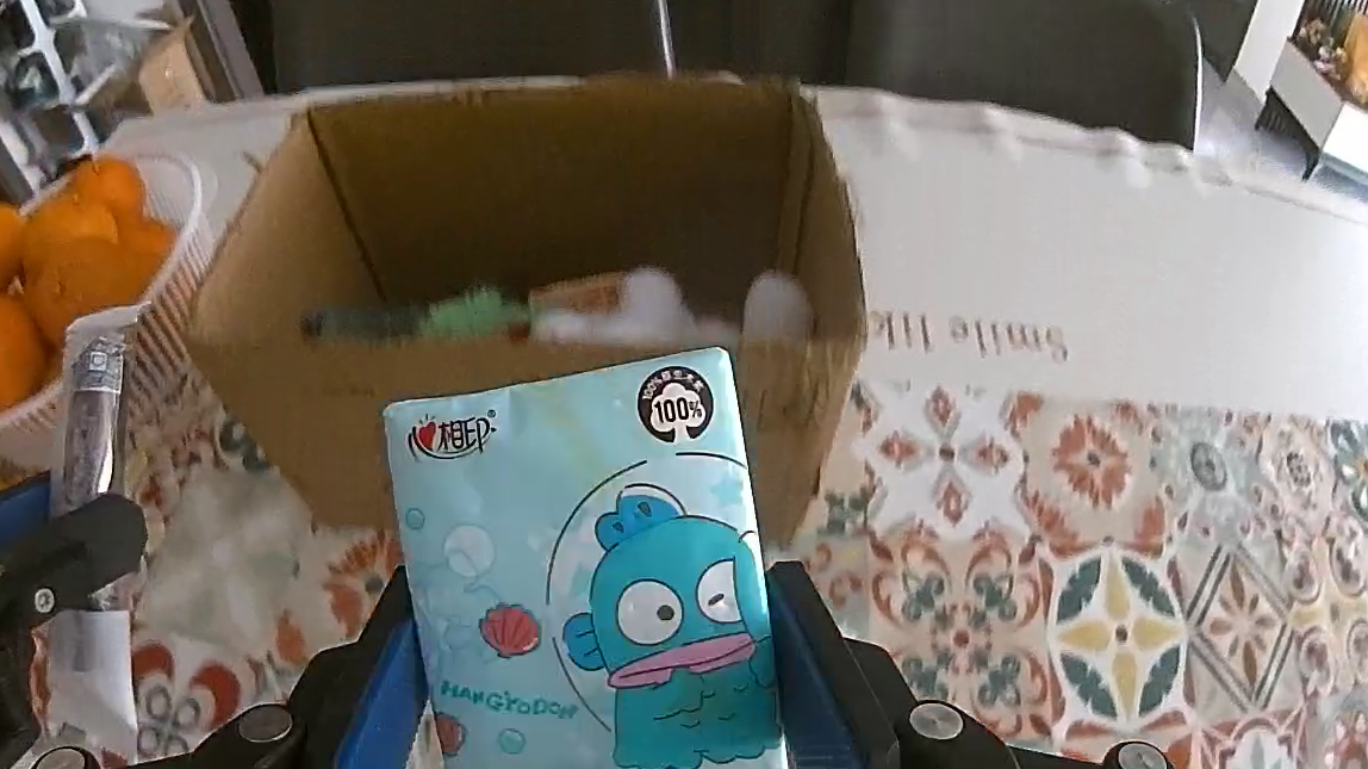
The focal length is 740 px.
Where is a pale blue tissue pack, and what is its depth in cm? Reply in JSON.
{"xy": [586, 594], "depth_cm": 9.7}
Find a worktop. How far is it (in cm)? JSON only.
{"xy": [1123, 584], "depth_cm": 29.3}
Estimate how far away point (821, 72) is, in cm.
159.8
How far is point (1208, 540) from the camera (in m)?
0.296
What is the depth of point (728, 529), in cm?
9.8
